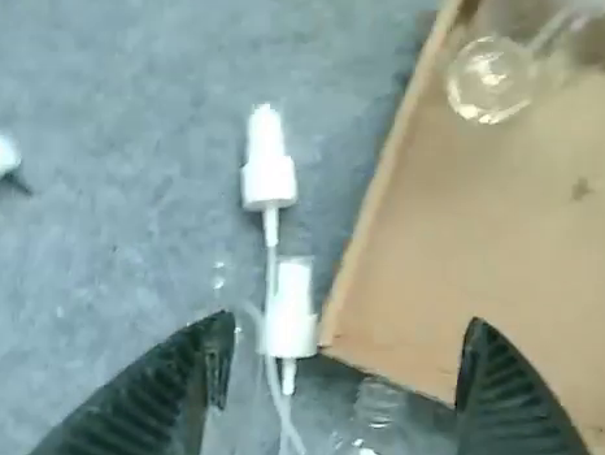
When you look at this picture and think about how far things are from the camera, which would you say is nearer, pixel 56,300 or pixel 126,446?
=> pixel 126,446
Estimate the distance from the camera to the brown cardboard box @ 530,245. A rough figure will do.
=> 25 cm
Depth reading at pixel 557,118? A rough figure will do.
=> 24 cm
How far does pixel 345,211 lie from the point of view of this shot? A rough figure will do.
=> 25 cm
